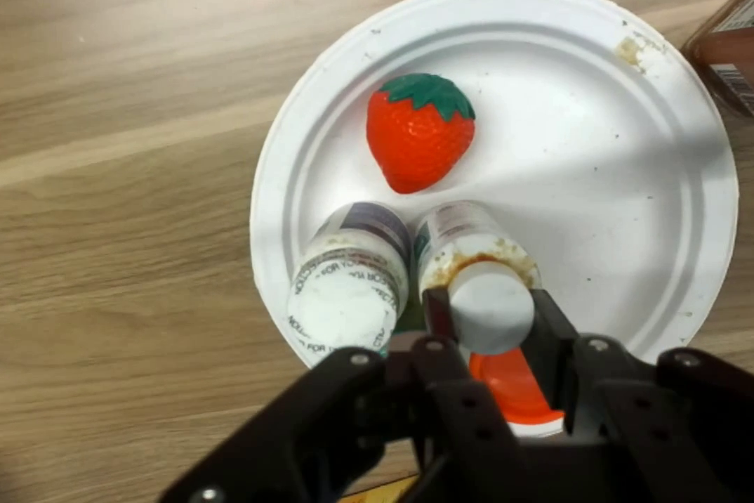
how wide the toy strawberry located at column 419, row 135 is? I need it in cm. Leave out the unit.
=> 4.3
